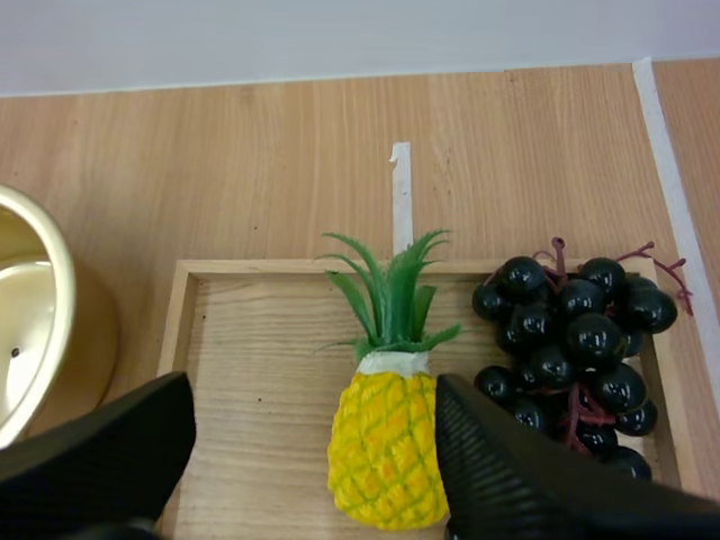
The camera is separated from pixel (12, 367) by 260 mm.
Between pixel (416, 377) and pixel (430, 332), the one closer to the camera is pixel (416, 377).
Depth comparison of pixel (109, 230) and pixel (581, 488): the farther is pixel (109, 230).
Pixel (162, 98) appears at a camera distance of 321 mm.
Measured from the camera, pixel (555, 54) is 289 mm away.
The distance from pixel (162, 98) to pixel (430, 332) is 260 mm.
